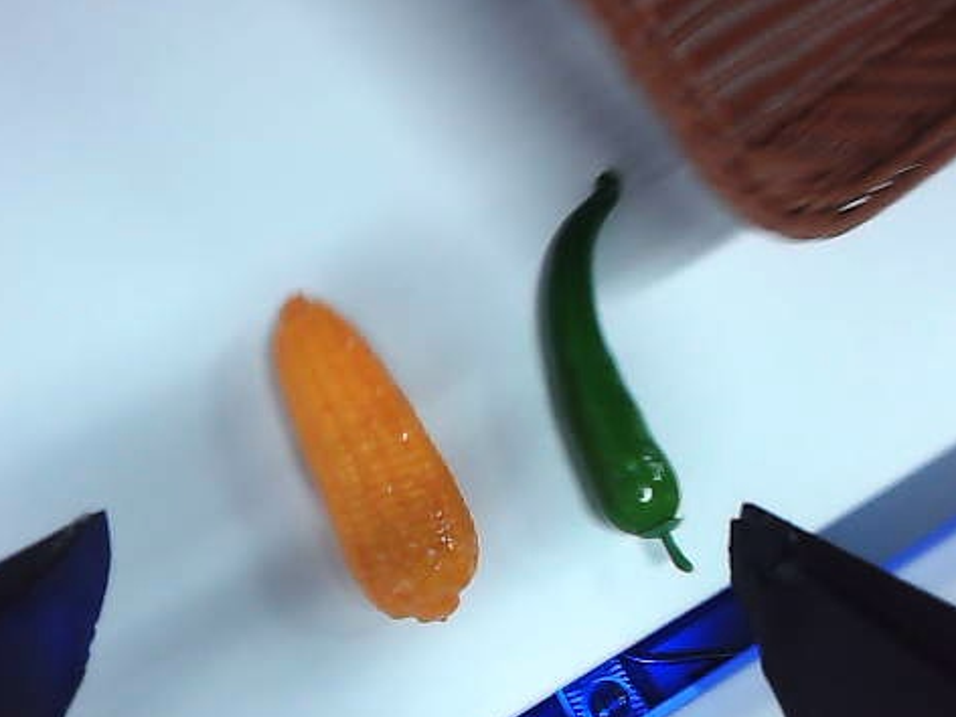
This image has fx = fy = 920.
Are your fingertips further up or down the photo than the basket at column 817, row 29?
In the photo, the fingertips appear further down.
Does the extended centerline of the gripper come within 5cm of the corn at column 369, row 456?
No.
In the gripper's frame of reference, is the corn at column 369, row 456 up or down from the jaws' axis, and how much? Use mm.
Move the gripper 76mm down.
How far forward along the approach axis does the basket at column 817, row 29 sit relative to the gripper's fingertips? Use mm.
309mm in the pointing direction.
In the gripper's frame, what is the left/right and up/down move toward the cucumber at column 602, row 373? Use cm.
Move 7cm right and 6cm down.
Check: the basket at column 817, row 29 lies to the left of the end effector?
No.
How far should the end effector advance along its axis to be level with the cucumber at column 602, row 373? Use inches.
About 9in, forward only.
